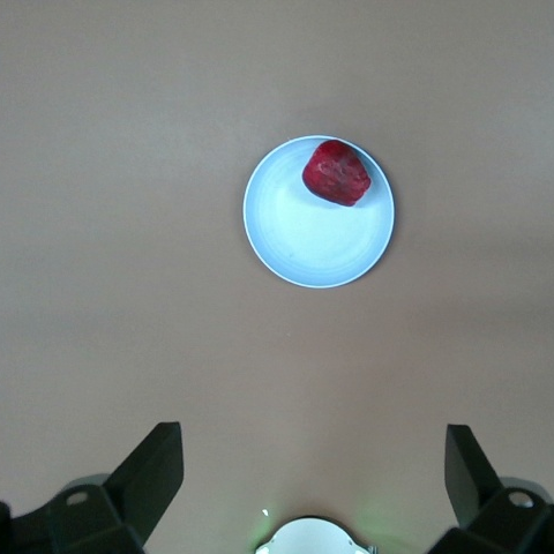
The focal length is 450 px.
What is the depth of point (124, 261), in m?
0.639
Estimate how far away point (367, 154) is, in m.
0.589
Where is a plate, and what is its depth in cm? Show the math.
Location: (319, 242)
Edges: (244, 211), (394, 211)
Apparent size = 394 - 244 = 150 px
Actual size: about 19.8 cm
Depth = focal length * actual size / apparent size = 450 * 19.8 / 150 = 59.4 cm
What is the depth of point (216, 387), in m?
0.674
